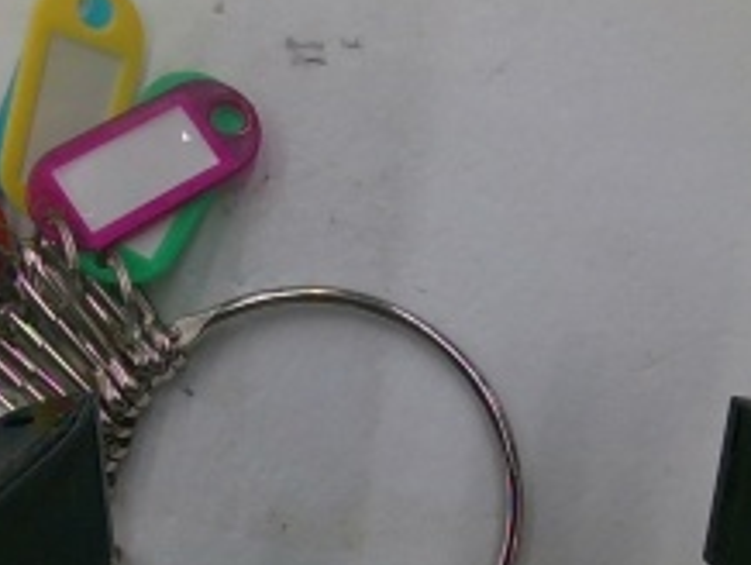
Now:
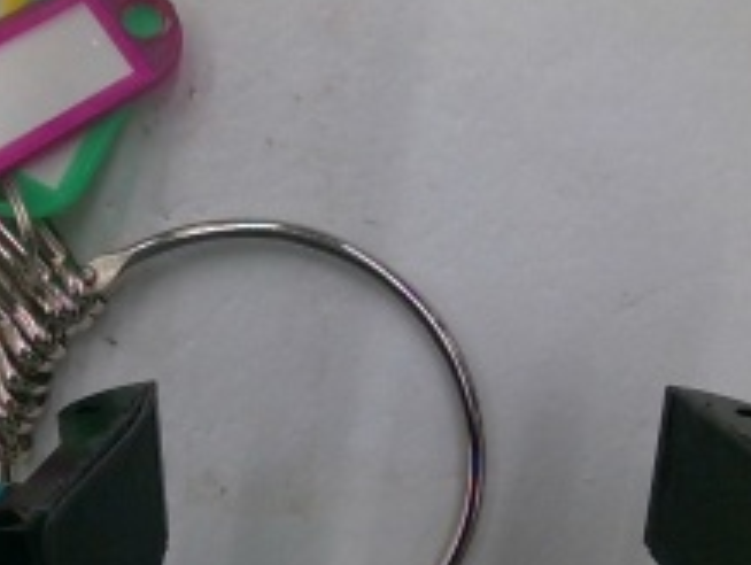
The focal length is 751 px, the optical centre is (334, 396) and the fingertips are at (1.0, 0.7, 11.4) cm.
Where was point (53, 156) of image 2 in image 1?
[150, 232]
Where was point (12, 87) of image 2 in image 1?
[118, 174]
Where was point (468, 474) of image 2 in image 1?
[508, 515]
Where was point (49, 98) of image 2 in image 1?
[149, 183]
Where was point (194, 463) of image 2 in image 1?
[259, 502]
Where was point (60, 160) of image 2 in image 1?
[155, 235]
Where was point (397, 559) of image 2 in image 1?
out of view
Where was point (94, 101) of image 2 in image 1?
[186, 186]
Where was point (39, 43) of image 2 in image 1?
[142, 138]
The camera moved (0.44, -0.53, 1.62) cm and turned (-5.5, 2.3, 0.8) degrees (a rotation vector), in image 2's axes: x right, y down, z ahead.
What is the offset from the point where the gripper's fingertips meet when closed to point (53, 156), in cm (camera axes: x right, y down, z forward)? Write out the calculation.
In image 1: (150, 232)
Lens distortion: small
Without the rotation = (150, 232) rotated by (5.5, -2.3, -0.8) degrees = (110, 155)
Parallax in x = 110 - 53 = 57 px
Pixels from centre = 110 - 334 = -224 px
Depth = (focal length · move right - pixels from centre · move ahead) / parallax = (751 · 0.44 - (-224) · 1.62) / 57 = (330.44 - (-362.88)) / 57 = 693.32 / 57 = 12.2 cm
Right of the camera = (x - centre x) · depth / focal length = (53 - 334) · 12.2 / 751 = -4.6 cm
Down from the camera = (y - centre y) · depth / focal length = (156 - 396) · 12.2 / 751 = -3.9 cm
From the fingertips = (right, down, depth) - fingertips = (-4.6, -3.9, 12.2) - (1.0, 0.7, 11.4) = (-5.6, -4.6, 0.8) cm
Between the fingers? no
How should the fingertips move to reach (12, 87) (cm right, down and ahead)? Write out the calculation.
In image 1: (118, 174)
Lens distortion: small
Without the rotation = (118, 174) rotated by (5.5, -2.3, -0.8) degrees = (73, 93)
Parallax in x = 73 - 12 = 61 px
Pixels from centre = 73 - 334 = -261 px
Depth = (focal length · move right - pixels from centre · move ahead) / parallax = (751 · 0.44 - (-261) · 1.62) / 61 = (330.44 - (-422.82)) / 61 = 753.26 / 61 = 12.3 cm
Right of the camera = (x - centre x) · depth / focal length = (12 - 334) · 12.3 / 751 = -5.3 cm
Down from the camera = (y - centre y) · depth / focal length = (87 - 396) · 12.3 / 751 = -5.1 cm
From the fingertips = (right, down, depth) - fingertips = (-5.3, -5.1, 12.3) - (1.0, 0.7, 11.4) = (-6.3, -5.8, 0.9) cm
Between the fingers? no
